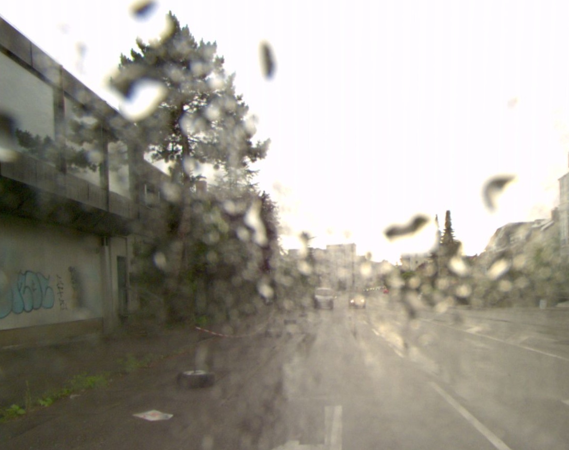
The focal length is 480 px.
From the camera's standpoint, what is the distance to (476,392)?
23.3ft

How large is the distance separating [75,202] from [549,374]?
1247 centimetres

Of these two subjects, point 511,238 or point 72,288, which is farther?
point 511,238

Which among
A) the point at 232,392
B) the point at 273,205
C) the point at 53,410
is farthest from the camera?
the point at 273,205

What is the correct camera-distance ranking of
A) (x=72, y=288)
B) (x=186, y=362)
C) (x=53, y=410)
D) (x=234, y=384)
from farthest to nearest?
(x=72, y=288) → (x=186, y=362) → (x=234, y=384) → (x=53, y=410)

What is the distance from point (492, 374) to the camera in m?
8.47

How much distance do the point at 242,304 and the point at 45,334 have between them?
55.3 ft

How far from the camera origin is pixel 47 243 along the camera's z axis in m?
14.7

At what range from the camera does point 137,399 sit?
756cm

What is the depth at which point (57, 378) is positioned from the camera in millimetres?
8923

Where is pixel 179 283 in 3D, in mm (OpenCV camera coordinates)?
(-4328, 2559, 20513)

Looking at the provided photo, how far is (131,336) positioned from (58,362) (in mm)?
5746

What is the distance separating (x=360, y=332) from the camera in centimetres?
1840

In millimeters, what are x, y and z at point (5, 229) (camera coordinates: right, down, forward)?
(-6999, 221, 13015)

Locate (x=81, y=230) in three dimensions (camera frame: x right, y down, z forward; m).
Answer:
(-6.50, 0.32, 16.40)

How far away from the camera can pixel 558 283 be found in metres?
36.7

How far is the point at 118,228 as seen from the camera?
16926mm

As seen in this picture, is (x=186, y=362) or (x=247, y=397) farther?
(x=186, y=362)

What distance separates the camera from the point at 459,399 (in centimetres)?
671

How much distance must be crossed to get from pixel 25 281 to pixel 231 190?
70.9ft

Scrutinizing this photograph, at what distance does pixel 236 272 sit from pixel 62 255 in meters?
9.04

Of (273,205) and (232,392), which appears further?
(273,205)

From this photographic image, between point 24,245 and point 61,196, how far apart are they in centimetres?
184
